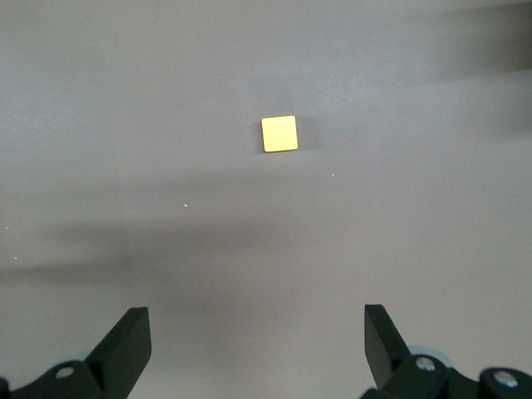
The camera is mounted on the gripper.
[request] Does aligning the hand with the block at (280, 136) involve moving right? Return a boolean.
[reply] true
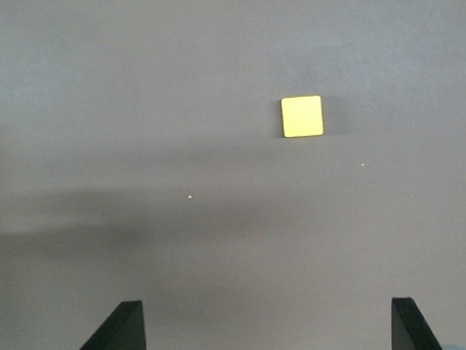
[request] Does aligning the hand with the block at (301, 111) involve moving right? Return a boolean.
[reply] true
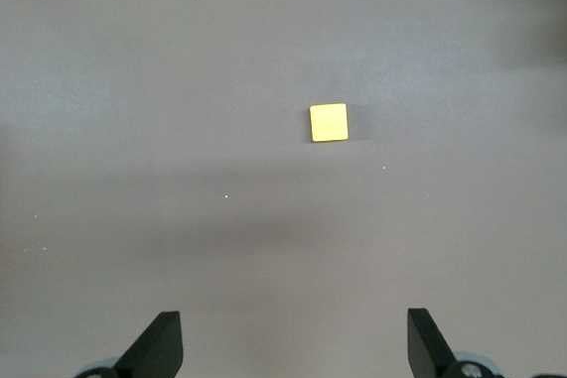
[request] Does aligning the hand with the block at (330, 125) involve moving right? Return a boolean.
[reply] true
